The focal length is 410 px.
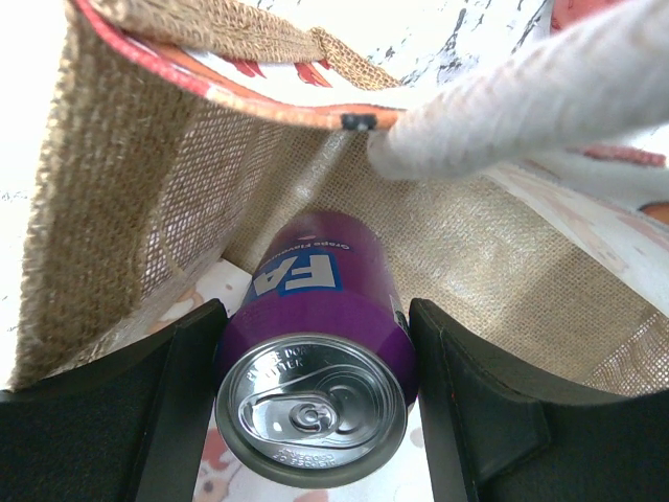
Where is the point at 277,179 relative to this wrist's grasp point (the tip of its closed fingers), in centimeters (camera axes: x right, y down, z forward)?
(-2.4, -5.8, 6.2)

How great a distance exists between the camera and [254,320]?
0.110m

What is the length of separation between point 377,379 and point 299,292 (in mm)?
32

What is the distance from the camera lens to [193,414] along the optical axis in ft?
0.370

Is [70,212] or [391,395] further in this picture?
[391,395]

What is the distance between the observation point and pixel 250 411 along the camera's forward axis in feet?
0.348

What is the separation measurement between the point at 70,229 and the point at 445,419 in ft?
0.300

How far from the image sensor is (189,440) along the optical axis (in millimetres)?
110

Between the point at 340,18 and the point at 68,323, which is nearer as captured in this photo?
the point at 68,323

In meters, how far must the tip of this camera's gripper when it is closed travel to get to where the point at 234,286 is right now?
0.107

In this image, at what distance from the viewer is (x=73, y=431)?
0.062 meters

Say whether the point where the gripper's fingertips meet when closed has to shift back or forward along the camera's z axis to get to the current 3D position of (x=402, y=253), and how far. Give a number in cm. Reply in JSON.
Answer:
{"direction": "forward", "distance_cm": 6.8}

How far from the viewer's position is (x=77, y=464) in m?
0.064

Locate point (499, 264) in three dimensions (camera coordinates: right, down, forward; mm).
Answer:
(83, 4, 211)

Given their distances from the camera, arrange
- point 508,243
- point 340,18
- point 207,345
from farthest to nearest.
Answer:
point 508,243
point 340,18
point 207,345

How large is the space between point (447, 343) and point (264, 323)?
47 mm

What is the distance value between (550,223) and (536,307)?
50 millimetres

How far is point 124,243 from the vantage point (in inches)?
3.61

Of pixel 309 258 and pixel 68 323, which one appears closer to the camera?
pixel 68 323

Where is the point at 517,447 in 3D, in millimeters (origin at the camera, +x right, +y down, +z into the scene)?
(27, 29, 62)

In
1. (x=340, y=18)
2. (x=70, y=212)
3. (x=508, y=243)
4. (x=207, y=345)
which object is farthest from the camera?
(x=508, y=243)

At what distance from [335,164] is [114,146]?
0.461 feet

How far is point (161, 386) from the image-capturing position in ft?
0.304

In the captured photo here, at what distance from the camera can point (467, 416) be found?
85mm

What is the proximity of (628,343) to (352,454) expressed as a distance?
183mm

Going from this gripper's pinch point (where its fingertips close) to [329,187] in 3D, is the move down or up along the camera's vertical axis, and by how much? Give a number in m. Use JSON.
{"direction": "up", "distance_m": 0.053}

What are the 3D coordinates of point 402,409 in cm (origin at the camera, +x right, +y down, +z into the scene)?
(1.7, 4.0, 10.6)
